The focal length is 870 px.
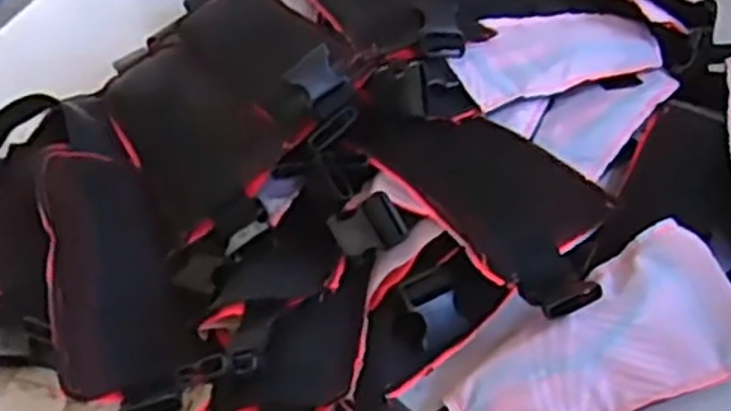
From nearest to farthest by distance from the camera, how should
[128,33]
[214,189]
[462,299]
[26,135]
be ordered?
[462,299] → [214,189] → [26,135] → [128,33]

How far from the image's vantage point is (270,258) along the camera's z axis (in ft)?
2.37

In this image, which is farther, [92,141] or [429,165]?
[92,141]

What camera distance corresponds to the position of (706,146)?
0.77 m

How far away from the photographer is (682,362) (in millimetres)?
629

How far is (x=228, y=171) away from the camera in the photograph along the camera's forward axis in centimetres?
77.5

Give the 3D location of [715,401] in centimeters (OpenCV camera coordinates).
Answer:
(26.2, 14.6, 62.9)

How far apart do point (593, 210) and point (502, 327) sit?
12.1 centimetres

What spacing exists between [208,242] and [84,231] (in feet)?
0.33

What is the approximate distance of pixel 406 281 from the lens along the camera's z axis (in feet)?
2.21

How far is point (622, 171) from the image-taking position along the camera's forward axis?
76.4 centimetres

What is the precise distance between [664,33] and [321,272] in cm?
44.6

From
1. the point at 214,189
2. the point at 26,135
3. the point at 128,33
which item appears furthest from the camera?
the point at 128,33

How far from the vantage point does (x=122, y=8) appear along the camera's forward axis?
1159mm

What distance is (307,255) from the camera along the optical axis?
2.338 ft

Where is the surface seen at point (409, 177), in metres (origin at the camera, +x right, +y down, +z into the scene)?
(0.037, -0.023, 0.731)

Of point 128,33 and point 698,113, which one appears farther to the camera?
point 128,33

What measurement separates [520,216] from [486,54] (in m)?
0.20

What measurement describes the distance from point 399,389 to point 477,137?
228mm

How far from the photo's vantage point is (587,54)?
832mm

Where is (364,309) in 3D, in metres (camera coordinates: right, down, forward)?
(0.000, 0.079, 0.657)

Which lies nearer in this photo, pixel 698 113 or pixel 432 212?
pixel 432 212

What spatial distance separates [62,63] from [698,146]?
0.73 metres
